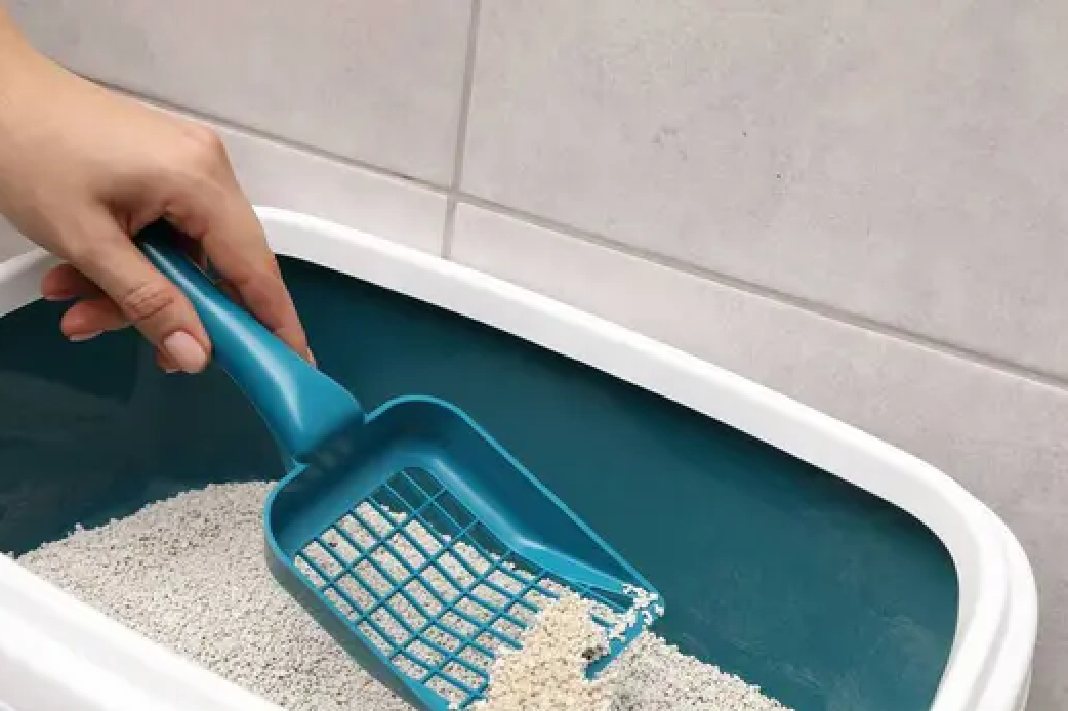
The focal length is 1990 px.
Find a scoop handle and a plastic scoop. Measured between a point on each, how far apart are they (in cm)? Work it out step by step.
Scoop handle: pixel (259, 359), depth ≈ 71.5 cm
Plastic scoop: pixel (408, 521), depth ≈ 78.5 cm
Gap in the image plane ≈ 8.1 cm
Depth gap = 78.5 - 71.5 = 7.0 cm
Total distance = √(gap in the image plane² + depth gap²) = √(8.1² + 7.0²) = 10.7 cm
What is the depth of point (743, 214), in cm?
74.3
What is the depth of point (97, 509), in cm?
85.7
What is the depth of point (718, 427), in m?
0.761
